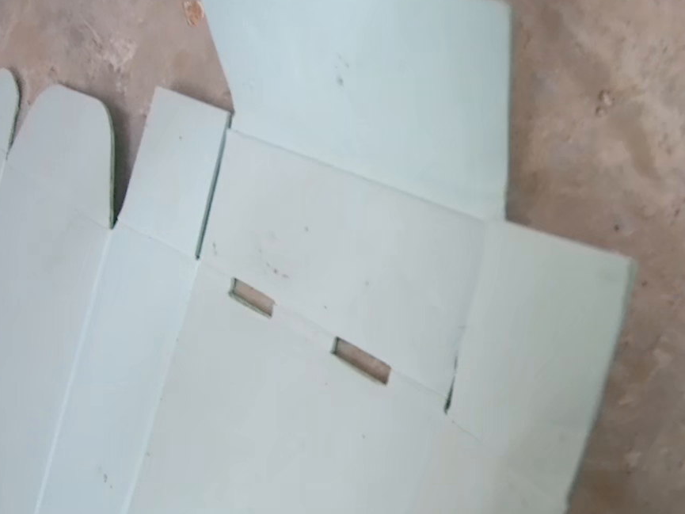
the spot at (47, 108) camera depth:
26.2cm
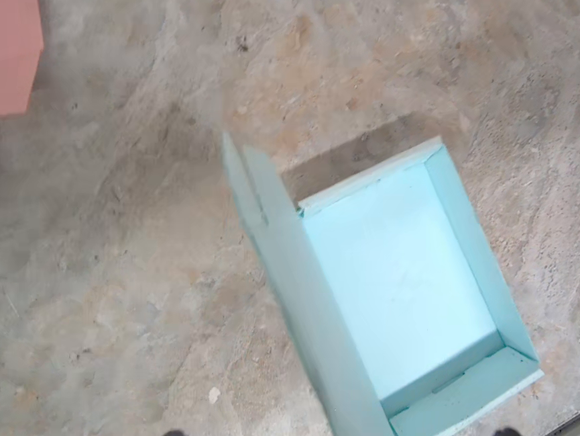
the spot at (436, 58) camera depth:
31.9cm
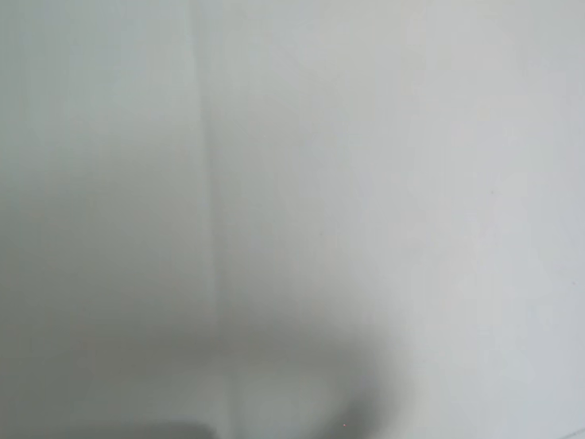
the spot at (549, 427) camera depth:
13.0cm
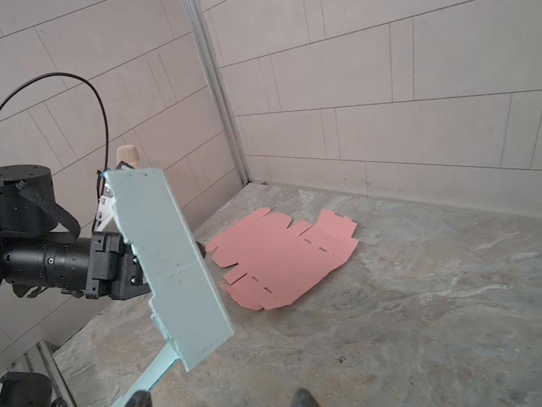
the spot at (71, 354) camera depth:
56.5cm
